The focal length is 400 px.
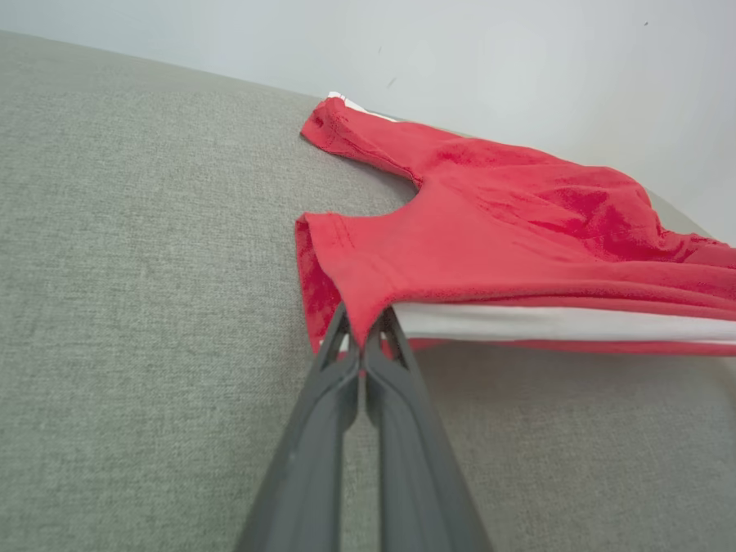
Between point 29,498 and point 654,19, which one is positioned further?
point 654,19

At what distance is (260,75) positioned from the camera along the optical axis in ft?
1.720

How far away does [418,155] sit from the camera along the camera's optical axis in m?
0.301

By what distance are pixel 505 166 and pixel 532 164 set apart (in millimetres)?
27

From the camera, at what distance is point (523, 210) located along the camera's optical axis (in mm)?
296

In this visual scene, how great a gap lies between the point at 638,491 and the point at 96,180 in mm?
297

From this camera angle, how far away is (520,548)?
14.6 centimetres

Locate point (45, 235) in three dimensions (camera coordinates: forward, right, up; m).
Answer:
(0.154, -0.132, 0.017)

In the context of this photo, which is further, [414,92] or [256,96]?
[414,92]

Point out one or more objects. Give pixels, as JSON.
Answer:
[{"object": "red cloth", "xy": [487, 248]}]

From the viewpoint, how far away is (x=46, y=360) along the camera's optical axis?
0.124 meters

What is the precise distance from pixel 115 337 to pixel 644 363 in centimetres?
28.2

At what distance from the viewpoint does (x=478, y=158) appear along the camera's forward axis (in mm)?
336

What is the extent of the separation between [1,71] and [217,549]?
298 millimetres

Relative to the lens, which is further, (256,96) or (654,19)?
(654,19)

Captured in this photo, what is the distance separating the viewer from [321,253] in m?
0.175

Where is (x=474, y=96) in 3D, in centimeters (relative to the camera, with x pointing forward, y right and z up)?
(62.6, 16.4, 27.8)

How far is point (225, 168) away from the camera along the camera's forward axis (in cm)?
22.8
